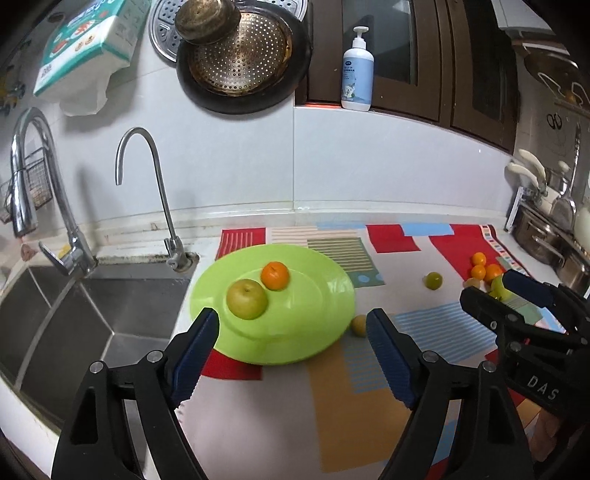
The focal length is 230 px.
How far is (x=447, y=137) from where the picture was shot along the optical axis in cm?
37.7

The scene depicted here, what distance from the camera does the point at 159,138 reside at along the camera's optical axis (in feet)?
1.121

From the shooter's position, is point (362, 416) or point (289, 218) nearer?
point (362, 416)

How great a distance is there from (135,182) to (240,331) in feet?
1.267

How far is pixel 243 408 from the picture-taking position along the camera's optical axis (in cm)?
18.0

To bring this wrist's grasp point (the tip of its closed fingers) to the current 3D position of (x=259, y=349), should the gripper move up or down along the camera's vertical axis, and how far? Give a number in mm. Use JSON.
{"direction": "down", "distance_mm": 72}

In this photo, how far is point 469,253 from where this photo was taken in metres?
0.400

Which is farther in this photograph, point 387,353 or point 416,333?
point 416,333

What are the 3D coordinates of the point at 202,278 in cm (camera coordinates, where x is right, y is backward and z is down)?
(-13.3, -31.7, 4.1)

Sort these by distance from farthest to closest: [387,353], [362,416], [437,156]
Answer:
[437,156] > [362,416] > [387,353]

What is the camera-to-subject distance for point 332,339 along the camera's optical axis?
23.6 cm

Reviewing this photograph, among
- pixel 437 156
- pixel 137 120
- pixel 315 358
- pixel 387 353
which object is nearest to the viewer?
pixel 387 353

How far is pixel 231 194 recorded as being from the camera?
429 millimetres

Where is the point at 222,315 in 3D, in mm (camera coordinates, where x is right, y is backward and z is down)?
(-89, -272, 83)

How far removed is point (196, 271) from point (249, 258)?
0.097 metres

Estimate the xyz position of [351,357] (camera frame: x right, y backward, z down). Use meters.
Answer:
(0.067, -0.232, 0.121)

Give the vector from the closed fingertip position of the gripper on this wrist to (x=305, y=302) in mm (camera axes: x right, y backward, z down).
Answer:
(17, -171, 34)

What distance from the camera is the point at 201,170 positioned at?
0.393 metres

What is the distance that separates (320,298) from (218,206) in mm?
281

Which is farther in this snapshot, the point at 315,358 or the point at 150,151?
the point at 150,151

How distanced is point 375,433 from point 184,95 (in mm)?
550

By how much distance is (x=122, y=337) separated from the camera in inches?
10.24

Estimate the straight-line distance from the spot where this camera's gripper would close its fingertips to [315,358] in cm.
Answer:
13.6

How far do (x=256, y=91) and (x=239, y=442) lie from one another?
451 mm

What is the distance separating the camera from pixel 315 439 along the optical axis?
15.5 centimetres

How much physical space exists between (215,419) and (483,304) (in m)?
0.240

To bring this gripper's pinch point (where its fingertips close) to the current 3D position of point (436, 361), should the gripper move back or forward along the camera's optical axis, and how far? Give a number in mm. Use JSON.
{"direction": "back", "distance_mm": 65}
